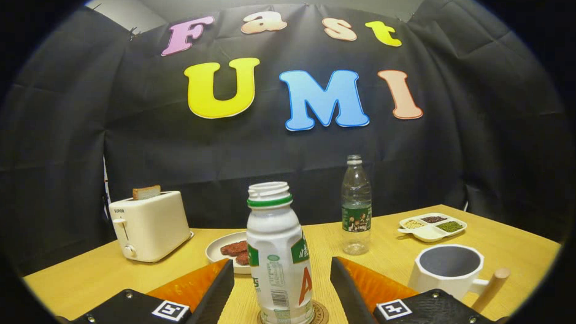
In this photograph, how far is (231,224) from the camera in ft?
2.37

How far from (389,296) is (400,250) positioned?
341mm

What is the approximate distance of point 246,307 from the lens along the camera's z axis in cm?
20.4

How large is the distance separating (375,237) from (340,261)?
14.48 inches

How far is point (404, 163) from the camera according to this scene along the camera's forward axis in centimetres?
83.1

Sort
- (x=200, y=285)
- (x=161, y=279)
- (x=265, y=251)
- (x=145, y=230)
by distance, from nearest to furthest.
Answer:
1. (x=200, y=285)
2. (x=265, y=251)
3. (x=161, y=279)
4. (x=145, y=230)

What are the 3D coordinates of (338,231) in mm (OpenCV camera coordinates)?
(139, 216, 508)

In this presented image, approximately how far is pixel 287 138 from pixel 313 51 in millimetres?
522

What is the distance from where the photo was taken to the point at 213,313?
74mm

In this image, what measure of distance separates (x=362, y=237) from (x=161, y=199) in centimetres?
46.2

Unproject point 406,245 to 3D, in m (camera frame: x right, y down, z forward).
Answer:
(0.262, 0.202, 0.348)

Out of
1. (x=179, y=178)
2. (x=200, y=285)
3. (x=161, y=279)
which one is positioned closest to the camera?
(x=200, y=285)

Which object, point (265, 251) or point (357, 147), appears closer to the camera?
point (265, 251)

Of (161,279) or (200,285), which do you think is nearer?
(200,285)

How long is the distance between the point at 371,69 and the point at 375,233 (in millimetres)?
867

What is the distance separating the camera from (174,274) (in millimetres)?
282

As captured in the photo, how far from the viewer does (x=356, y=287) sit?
0.09 metres

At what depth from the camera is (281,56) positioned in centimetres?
80.2

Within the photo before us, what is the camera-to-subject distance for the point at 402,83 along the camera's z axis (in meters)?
0.86

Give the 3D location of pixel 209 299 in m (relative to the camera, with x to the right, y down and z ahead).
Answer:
(-0.041, 0.080, 0.075)

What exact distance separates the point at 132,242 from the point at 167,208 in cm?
14.0

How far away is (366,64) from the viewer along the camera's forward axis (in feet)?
2.77

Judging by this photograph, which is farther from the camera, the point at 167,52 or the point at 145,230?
the point at 167,52
